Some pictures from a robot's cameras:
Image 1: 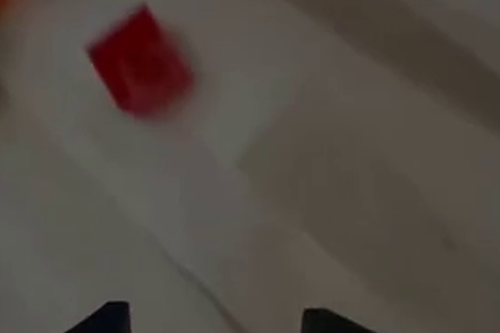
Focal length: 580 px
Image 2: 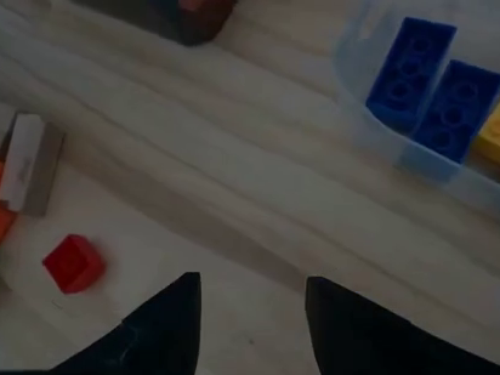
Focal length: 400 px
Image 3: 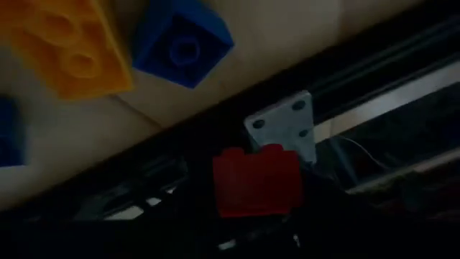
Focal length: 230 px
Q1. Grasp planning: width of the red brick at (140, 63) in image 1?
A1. My estimate is 0.035m.

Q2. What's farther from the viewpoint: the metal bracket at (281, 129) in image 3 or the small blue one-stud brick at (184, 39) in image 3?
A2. That's the metal bracket.

